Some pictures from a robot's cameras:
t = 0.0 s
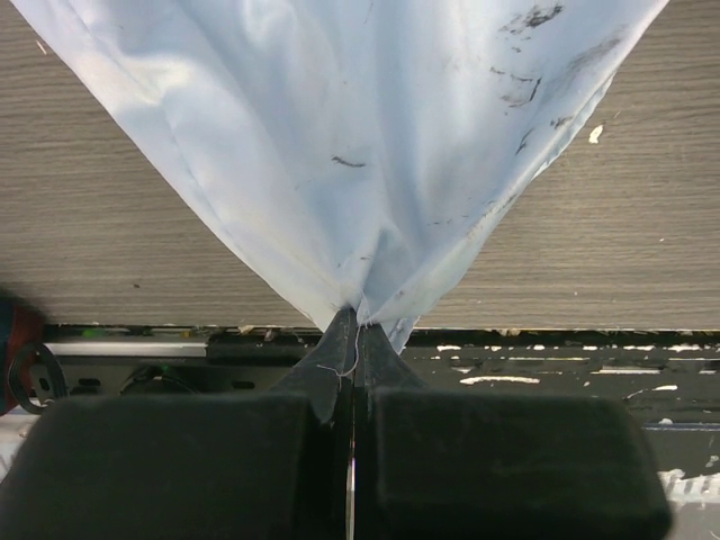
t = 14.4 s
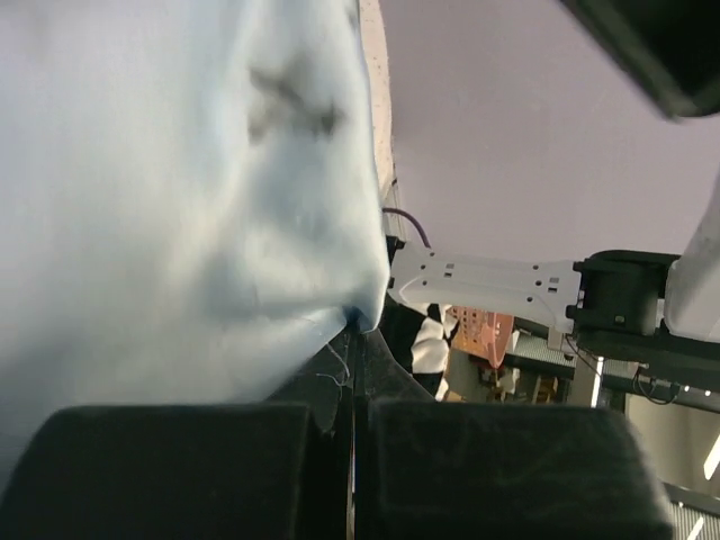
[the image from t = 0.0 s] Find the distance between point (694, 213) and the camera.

9.3 inches.

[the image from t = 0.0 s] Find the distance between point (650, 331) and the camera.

10.5 inches.

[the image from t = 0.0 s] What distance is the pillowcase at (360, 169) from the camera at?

9.4 inches.

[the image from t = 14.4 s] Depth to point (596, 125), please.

24.1 inches.

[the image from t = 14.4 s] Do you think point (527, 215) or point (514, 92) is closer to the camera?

Point (514, 92).

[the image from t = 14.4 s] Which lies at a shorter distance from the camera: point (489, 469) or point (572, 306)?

Point (489, 469).

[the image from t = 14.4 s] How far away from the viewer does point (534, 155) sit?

26.8 inches.

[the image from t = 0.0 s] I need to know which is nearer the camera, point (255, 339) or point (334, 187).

Point (334, 187).

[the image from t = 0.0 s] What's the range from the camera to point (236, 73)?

8.8 inches.

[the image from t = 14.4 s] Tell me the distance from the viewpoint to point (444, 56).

25.4 inches.

